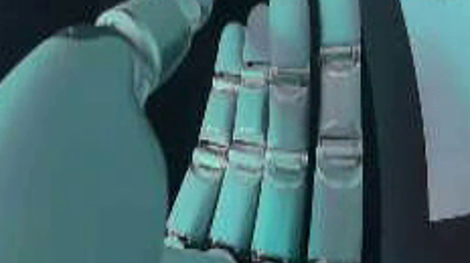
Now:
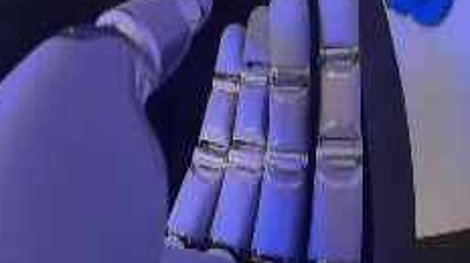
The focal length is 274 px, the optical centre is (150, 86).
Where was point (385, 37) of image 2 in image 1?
[395, 12]
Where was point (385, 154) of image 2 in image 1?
[394, 136]
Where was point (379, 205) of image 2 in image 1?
[387, 189]
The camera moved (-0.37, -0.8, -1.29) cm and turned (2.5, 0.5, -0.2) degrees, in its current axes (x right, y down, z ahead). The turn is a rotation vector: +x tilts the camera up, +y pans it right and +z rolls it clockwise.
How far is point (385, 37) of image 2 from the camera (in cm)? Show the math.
In image 1: (395, 12)
Lens distortion: too large to triangulate
Depth by eye: about 22.3 cm
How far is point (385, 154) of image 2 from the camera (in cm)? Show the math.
In image 1: (394, 136)
Lens distortion: too large to triangulate
Depth by eye: about 22.6 cm
